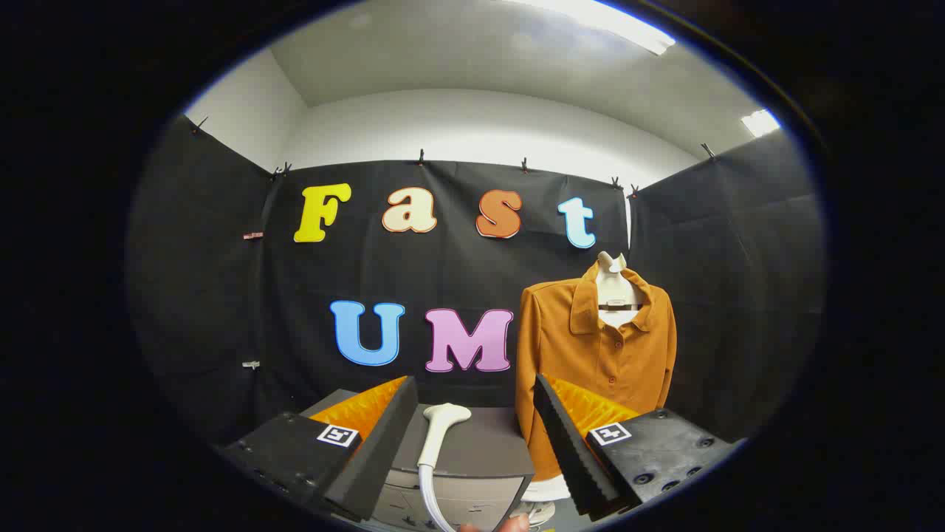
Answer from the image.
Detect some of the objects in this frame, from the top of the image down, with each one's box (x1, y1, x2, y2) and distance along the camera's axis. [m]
1. yellow letter F: [294, 183, 351, 242], 0.888 m
2. orange shirt: [515, 262, 676, 482], 0.466 m
3. blue letter U: [330, 301, 405, 366], 0.889 m
4. pink letter M: [425, 309, 513, 372], 0.982 m
5. white ultrasound probe: [417, 403, 471, 532], 0.474 m

